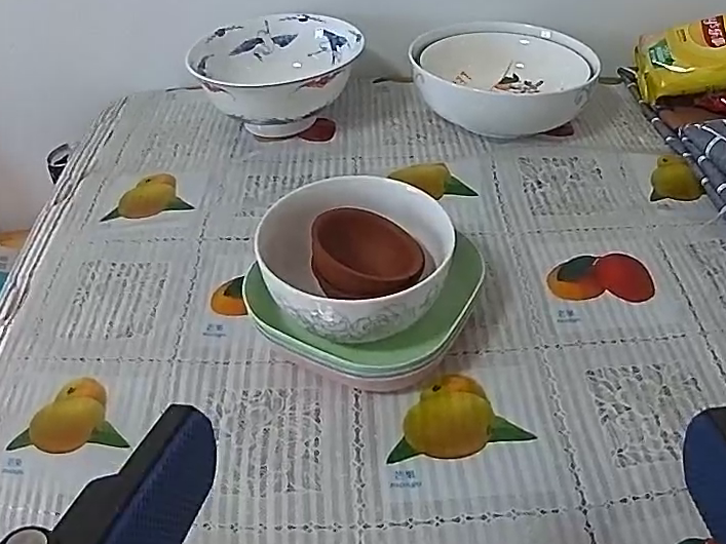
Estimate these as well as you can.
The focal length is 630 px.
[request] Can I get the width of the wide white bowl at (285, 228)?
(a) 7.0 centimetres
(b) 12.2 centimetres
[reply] (b)
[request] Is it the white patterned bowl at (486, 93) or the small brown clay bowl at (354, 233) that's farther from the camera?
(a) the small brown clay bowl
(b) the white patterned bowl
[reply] (b)
